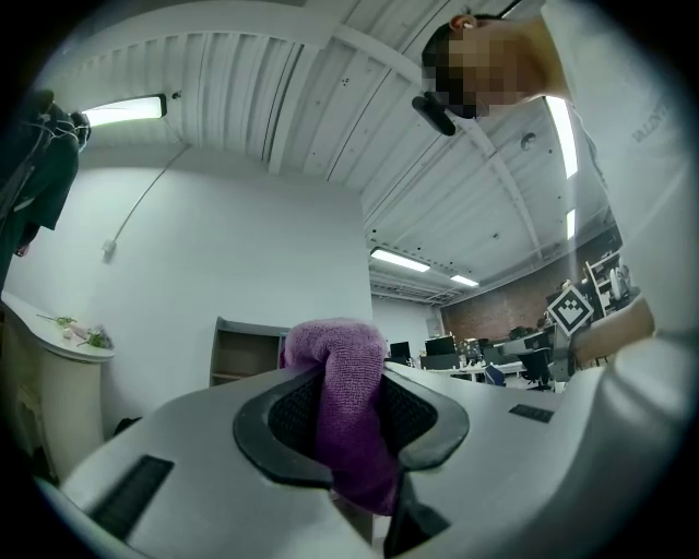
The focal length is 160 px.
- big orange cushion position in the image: Not in view.
- the purple cloth seen at 347,392 camera range: 0.08 meters.
